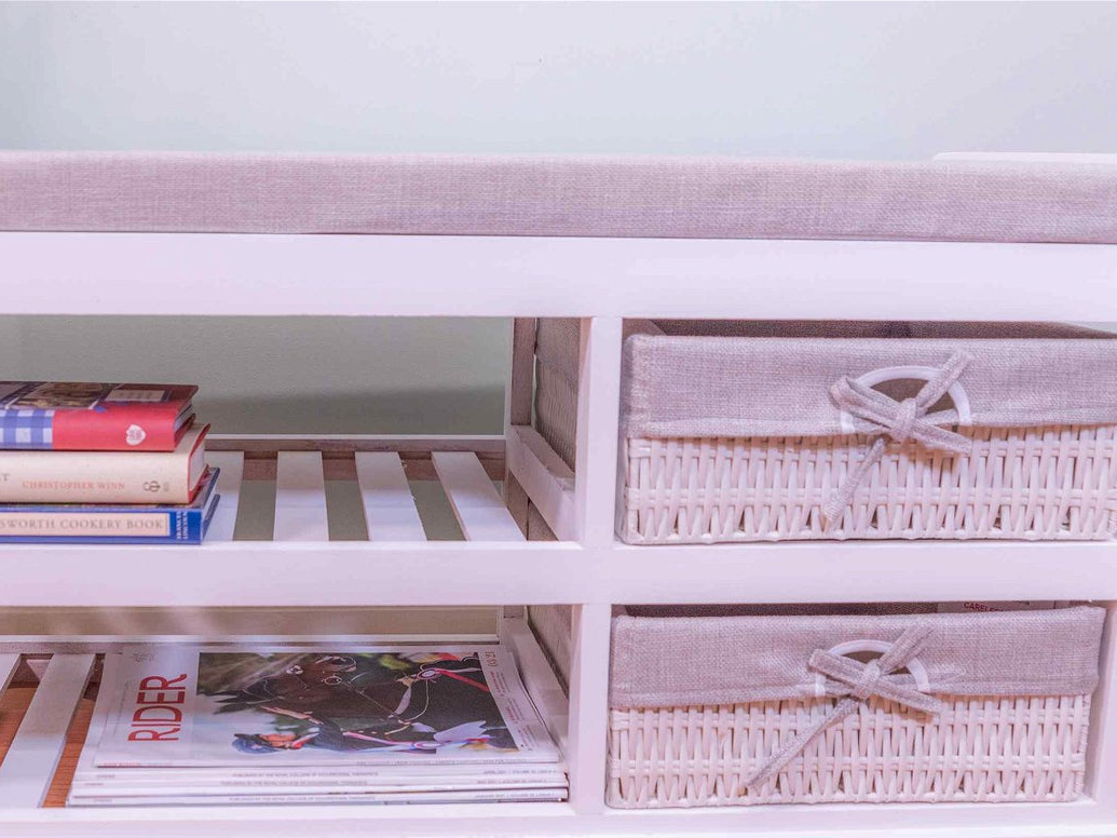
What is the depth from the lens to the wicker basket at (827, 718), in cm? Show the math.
Opposite edges: (607, 703), (1093, 696)
True span parallel to the image plane ≈ 36.1 cm
Span in pixels = √((1093 − 607)² + (703 − 696)²) = 486 px
Focal length ≈ 1250 px
Distance from the camera = focal length × true span / span in pixels = 1250 × 36.1 / 486 = 92.8 cm
